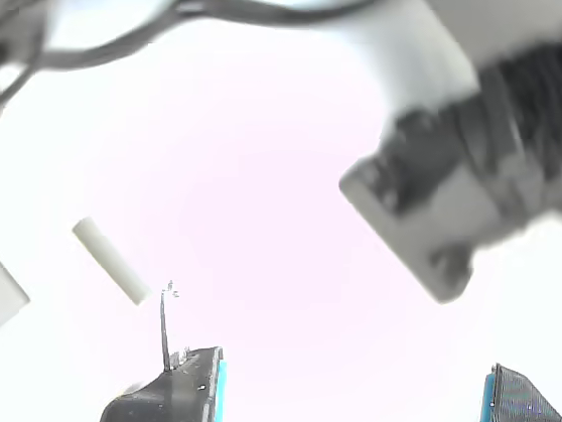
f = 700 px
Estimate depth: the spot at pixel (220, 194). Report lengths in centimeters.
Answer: 47.7cm.
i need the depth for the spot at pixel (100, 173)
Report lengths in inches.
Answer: 15.3in.
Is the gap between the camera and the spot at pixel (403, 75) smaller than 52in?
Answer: Yes.
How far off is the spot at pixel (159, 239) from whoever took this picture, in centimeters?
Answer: 43.1cm.
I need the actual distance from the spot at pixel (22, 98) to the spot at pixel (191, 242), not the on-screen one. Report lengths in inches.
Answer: 5.8in.
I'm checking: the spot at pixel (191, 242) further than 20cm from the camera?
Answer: Yes.
